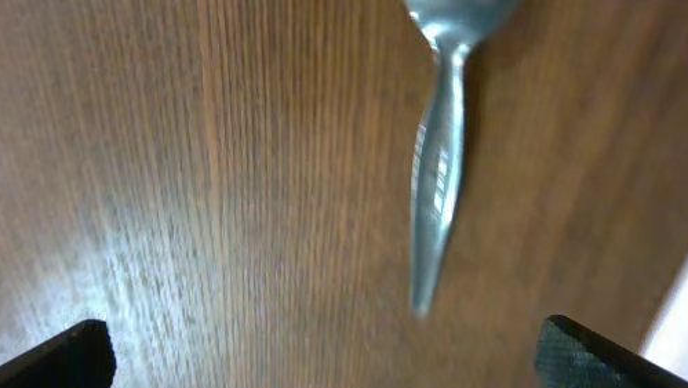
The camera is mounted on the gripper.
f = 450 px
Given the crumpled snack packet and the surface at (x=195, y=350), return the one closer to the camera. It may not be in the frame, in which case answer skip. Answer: skip
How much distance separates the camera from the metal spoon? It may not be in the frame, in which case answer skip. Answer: approx. 122 millimetres
